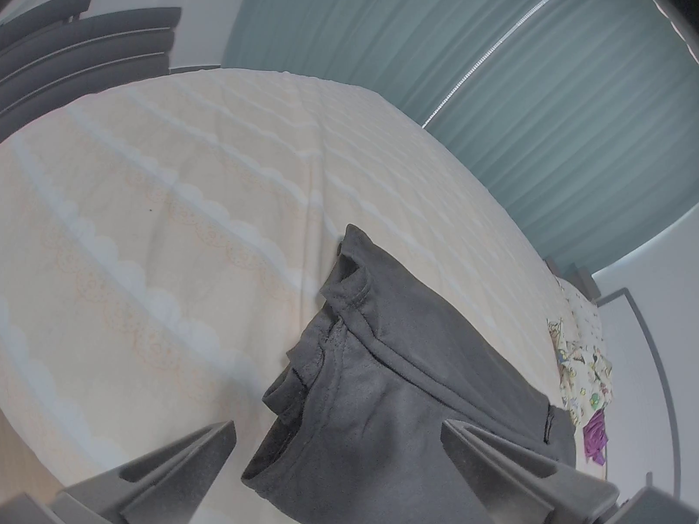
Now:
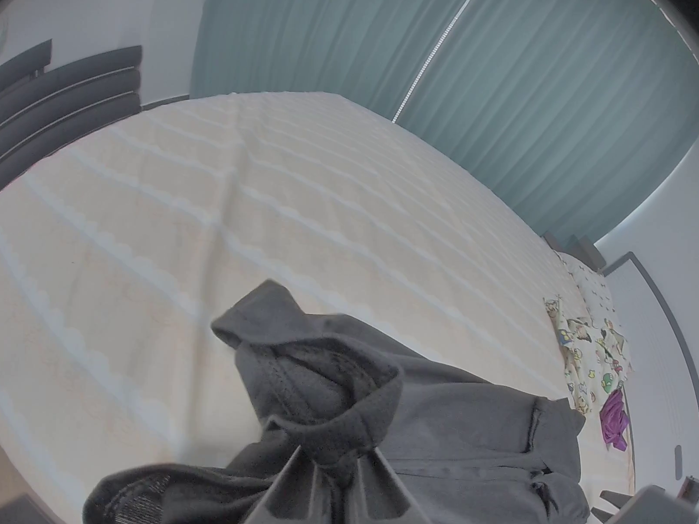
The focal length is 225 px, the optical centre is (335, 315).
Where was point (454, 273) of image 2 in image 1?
[488, 287]
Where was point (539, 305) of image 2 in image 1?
[543, 324]
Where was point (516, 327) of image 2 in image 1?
[528, 341]
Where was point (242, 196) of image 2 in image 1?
[329, 182]
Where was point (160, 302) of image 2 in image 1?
[271, 274]
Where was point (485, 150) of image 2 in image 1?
[504, 170]
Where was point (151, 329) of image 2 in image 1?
[266, 302]
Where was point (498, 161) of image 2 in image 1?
[515, 183]
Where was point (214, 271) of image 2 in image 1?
[321, 253]
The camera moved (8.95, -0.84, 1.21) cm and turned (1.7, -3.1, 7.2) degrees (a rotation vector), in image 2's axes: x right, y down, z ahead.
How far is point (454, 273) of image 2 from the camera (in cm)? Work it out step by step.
In image 1: (488, 287)
Lens distortion: too large to triangulate
Depth by eye ≈ 30.4 cm
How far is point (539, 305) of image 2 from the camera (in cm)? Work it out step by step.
In image 1: (543, 324)
Lens distortion: too large to triangulate
Depth by eye ≈ 42.2 cm
